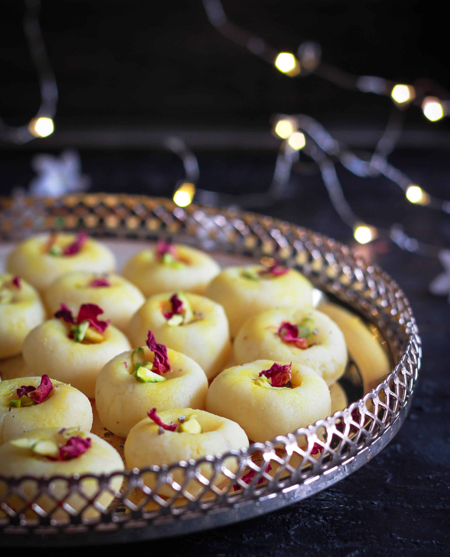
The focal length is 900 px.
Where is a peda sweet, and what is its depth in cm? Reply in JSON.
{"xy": [269, 397], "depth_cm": 28.8}
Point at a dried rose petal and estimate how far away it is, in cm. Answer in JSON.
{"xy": [158, 355], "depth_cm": 30.1}
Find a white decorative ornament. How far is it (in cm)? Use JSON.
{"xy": [58, 175], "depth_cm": 57.0}
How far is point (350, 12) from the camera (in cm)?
64.1
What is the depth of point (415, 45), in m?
0.658
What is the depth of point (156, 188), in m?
0.604
